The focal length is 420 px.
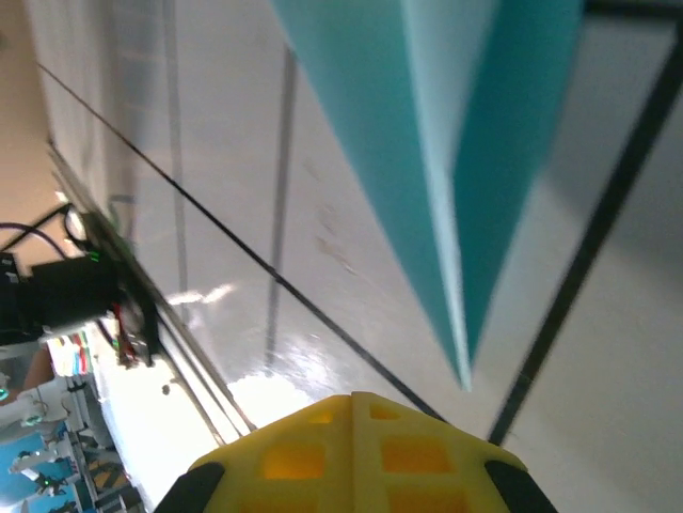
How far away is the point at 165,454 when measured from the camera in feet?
1.486

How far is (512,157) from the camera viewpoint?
8.5 cm

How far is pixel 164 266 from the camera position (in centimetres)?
28.8

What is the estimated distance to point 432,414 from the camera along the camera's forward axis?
0.120 meters

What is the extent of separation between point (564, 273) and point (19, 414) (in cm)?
146.4

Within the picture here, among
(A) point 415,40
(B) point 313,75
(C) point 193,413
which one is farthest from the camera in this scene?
(C) point 193,413

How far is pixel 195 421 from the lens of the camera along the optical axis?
319 millimetres

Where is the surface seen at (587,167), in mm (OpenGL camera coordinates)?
(44, 17, -75)

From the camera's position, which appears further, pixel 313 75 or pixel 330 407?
pixel 313 75

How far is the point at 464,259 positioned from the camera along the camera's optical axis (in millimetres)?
99

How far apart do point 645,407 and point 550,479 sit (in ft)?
0.100

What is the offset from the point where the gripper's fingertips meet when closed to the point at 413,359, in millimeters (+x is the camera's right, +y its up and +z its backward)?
(19, 6, -27)

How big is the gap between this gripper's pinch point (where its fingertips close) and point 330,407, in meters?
0.013

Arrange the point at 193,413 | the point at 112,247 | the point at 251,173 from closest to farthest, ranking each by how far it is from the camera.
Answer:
1. the point at 251,173
2. the point at 193,413
3. the point at 112,247

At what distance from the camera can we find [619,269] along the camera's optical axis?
2.93 inches

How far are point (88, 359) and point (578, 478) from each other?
2.903ft

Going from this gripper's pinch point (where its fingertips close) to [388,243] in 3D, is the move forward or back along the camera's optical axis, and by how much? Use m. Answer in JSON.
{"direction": "forward", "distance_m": 0.025}

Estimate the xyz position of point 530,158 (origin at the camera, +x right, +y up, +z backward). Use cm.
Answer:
(3.7, 2.0, -8.2)

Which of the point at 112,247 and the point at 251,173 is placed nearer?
the point at 251,173

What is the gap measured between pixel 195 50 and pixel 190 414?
260 mm

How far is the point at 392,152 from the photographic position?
0.356 feet

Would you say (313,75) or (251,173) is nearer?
(313,75)

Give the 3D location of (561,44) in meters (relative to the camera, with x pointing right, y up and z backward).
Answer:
(0.039, 0.038, -0.073)

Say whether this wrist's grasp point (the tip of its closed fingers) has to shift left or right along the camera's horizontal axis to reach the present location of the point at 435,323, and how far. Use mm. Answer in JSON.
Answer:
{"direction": "right", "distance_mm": 23}

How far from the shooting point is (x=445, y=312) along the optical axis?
0.107m

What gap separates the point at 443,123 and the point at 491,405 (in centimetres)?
6.8

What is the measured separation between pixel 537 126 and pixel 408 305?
0.056m
